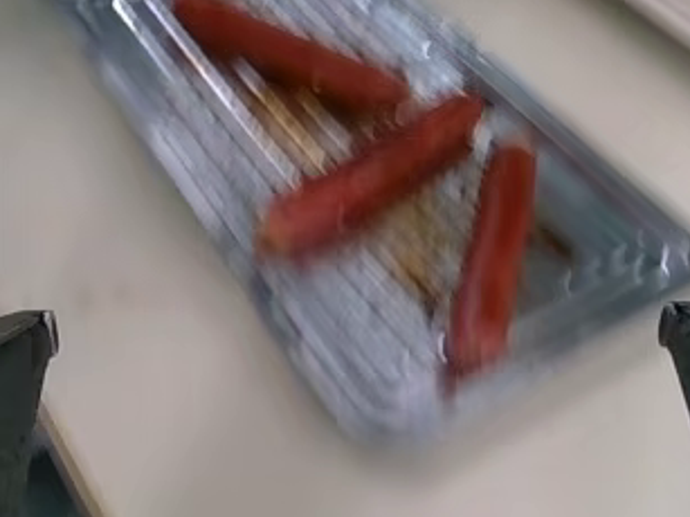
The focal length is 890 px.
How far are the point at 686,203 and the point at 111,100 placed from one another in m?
0.211

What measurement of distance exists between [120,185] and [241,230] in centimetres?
5.5

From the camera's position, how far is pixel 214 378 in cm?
24.3

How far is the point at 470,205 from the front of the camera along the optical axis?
0.291 meters

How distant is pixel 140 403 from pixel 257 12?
18.5 cm

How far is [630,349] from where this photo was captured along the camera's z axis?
0.860 feet

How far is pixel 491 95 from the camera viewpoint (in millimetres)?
340

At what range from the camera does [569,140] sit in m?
0.326

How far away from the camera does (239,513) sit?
21.7 cm

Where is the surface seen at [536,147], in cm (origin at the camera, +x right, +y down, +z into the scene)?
(6.8, -4.0, 31.8)

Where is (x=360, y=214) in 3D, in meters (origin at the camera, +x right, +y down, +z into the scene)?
(0.005, -0.013, 0.273)

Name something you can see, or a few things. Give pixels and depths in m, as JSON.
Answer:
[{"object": "tray", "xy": [183, 21], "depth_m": 0.327}]

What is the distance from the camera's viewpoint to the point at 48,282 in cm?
26.1

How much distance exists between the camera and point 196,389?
24.0 cm

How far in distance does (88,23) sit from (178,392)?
15.7 cm

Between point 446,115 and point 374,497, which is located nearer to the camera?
point 374,497
